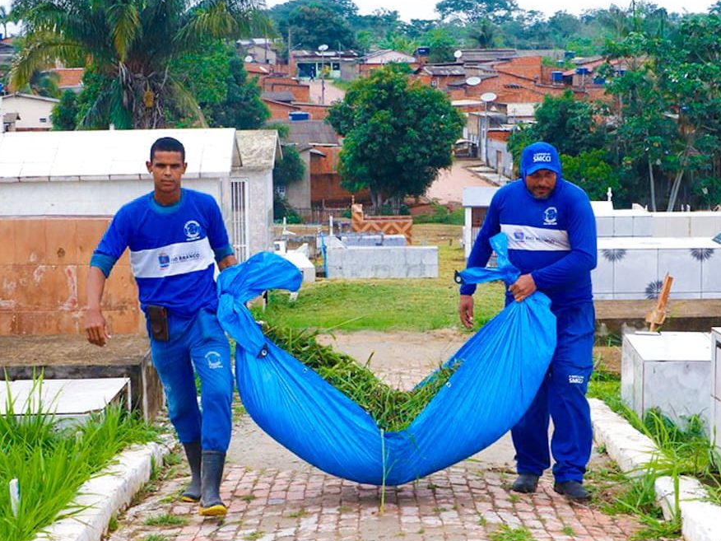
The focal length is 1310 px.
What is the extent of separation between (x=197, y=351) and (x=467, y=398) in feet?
4.03

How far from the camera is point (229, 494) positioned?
21.0 ft

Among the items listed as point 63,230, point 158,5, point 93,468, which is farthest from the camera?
point 158,5

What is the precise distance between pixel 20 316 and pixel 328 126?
5467cm

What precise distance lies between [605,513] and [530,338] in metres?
0.87

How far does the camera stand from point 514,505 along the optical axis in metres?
5.98

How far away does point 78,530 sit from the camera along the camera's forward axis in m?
5.26

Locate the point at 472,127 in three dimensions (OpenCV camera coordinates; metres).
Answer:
(5.95, -7.65, 69.84)

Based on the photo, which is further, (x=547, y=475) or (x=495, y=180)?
(x=495, y=180)

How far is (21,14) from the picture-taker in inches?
1046

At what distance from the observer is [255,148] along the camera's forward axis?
21.5m

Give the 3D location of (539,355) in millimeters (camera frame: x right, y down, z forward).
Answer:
(813, 385, 5933)

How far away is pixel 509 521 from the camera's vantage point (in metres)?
5.61

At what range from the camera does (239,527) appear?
566 cm

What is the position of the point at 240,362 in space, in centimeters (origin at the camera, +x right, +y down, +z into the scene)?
(-53, 41, 586)

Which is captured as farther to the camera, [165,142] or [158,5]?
[158,5]

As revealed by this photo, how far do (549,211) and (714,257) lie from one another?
25.0ft

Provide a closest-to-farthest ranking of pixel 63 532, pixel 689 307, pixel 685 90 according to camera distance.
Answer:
pixel 63 532, pixel 689 307, pixel 685 90

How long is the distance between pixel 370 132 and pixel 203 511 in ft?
141

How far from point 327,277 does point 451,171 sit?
38176 millimetres

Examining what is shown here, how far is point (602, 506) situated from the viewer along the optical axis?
6.05m

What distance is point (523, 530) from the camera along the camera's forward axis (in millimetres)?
5430
